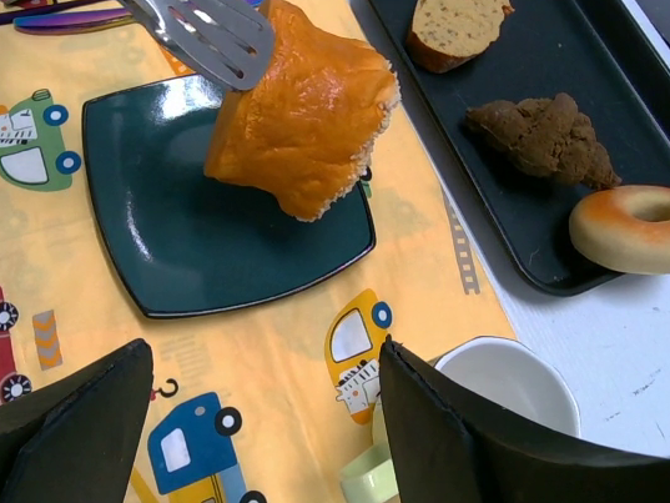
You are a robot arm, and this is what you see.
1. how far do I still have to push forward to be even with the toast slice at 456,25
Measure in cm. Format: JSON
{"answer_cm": 36.4}
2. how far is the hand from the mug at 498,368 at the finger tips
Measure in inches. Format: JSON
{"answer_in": 6.2}
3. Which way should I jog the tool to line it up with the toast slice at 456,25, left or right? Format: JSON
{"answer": "right"}
